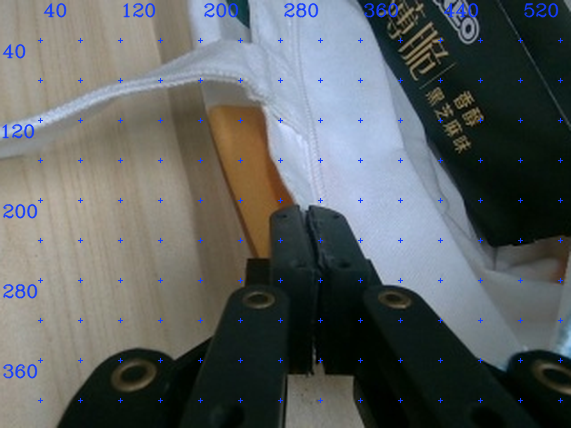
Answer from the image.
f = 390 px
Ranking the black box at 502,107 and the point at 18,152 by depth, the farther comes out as the black box at 502,107.
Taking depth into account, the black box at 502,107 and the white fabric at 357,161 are 2.5 in apart.
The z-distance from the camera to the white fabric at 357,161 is 5.9 in.
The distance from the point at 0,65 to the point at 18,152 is 1.3 in.
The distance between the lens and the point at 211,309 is 5.1 in.
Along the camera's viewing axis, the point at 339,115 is 6.1 in out.
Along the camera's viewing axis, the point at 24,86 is 4.8 in out.
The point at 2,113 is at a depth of 4.6 in.
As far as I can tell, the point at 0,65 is 4.8 in from the camera.
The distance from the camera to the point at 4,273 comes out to 4.2 in.
